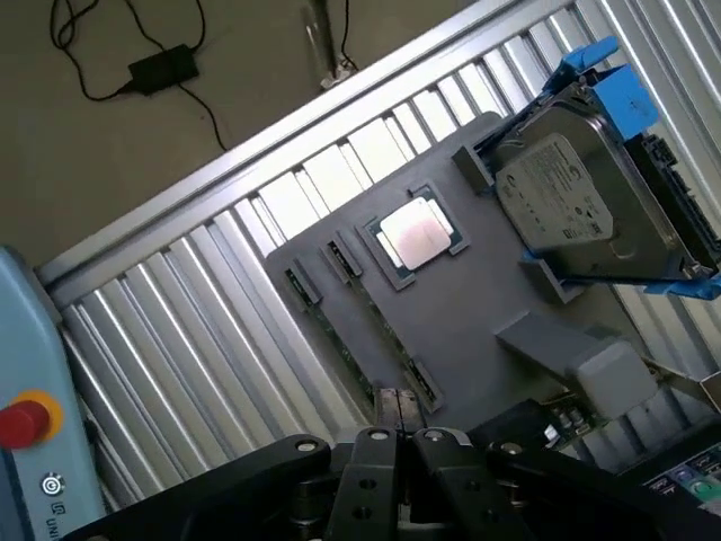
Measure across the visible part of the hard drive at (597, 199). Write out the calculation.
Physical size ~ 10.4 cm
Edge pixels: (546, 93), (637, 280)
Size in the image = sqrt((637 - 546)**2 + (280 - 93)**2) = 208 px
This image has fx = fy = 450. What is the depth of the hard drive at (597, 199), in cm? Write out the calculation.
Depth = focal length * physical size / size in the image = 450 * 10.4 / 208 = 22.5 cm
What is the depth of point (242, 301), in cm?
34.2
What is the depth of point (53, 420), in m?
0.30
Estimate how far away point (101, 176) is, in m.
1.17
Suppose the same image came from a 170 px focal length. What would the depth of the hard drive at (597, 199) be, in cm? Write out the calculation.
Depth = focal length * physical size / size in the image = 170 * 10.4 / 208 = 8.5 cm
